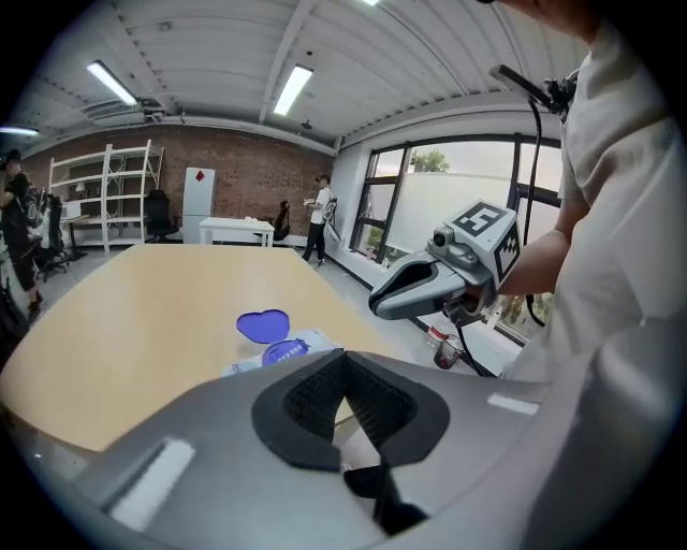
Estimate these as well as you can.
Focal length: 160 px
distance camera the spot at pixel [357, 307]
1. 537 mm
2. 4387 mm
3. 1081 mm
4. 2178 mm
4
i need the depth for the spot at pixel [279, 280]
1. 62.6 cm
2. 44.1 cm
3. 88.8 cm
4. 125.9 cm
1
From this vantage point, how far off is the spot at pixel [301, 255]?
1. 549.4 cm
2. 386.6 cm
2
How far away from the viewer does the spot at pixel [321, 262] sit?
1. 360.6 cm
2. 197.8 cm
1
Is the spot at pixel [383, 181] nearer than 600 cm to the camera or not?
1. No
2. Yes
2
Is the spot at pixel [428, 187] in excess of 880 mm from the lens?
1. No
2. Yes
2
